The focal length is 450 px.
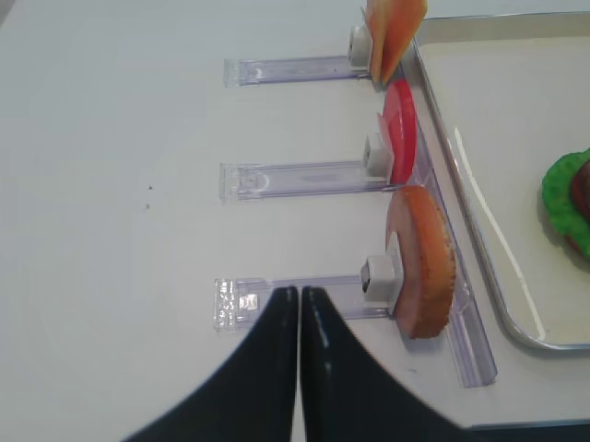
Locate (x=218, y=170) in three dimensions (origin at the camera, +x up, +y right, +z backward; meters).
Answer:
(0.027, -0.073, -0.421)

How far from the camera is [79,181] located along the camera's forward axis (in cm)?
42.4

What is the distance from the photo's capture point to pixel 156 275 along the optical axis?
0.362m

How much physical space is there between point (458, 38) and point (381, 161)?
8.52 inches

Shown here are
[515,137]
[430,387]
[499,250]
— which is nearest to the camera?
[430,387]

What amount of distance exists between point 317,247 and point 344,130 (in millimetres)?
134

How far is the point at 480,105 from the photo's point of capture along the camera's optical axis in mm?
437

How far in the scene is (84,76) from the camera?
51.2 cm

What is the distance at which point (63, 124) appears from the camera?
46.8 centimetres

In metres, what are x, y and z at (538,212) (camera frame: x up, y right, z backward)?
(-0.010, 0.194, -0.363)

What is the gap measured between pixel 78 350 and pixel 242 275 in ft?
0.422

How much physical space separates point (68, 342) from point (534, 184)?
38.7cm

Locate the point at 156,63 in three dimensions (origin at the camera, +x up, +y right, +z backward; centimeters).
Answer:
(15.7, -16.0, -51.9)

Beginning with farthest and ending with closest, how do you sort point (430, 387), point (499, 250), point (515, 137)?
point (515, 137) → point (499, 250) → point (430, 387)

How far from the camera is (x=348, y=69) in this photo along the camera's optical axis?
1.609ft

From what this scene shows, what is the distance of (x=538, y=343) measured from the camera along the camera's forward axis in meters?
0.294

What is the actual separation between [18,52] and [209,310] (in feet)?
1.385

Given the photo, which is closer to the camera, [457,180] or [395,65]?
[457,180]

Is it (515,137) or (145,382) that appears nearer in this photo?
(145,382)

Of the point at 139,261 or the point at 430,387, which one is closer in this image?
the point at 430,387

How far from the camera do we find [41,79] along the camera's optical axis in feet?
1.680

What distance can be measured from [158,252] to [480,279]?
25.4 centimetres

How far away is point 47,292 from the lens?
0.360 meters
